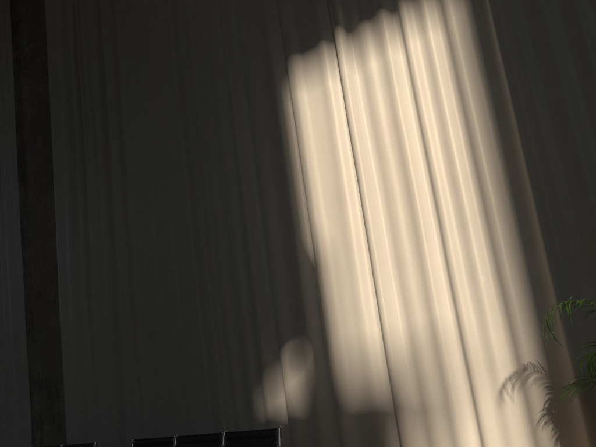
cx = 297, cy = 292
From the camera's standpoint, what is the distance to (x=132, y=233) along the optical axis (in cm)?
647

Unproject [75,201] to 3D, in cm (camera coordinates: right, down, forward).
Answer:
(-311, -128, 717)

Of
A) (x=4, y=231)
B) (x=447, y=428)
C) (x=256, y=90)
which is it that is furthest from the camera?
(x=4, y=231)

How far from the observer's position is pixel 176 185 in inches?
238

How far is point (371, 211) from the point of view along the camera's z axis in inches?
182

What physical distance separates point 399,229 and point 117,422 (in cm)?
416

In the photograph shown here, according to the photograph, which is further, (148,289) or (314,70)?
(148,289)

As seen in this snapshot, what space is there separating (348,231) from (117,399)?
11.9 feet

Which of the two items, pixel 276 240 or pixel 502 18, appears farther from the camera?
pixel 276 240

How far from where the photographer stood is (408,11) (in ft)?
15.1

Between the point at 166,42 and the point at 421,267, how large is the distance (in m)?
4.40

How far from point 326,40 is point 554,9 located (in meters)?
2.05

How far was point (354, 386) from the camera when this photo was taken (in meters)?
4.64

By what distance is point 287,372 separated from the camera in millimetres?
4990

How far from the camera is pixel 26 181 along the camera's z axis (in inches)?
320

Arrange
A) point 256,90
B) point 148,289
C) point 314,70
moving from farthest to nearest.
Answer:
point 148,289, point 256,90, point 314,70

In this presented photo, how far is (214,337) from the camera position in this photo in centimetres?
552

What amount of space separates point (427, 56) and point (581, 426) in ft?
10.7

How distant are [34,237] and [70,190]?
4.23ft

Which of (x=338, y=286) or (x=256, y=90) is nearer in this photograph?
(x=338, y=286)

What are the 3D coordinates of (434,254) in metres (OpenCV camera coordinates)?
(1.17, -0.33, 4.37)

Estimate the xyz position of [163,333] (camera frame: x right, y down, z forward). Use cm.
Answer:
(-158, 48, 600)

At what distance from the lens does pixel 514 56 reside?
411 cm
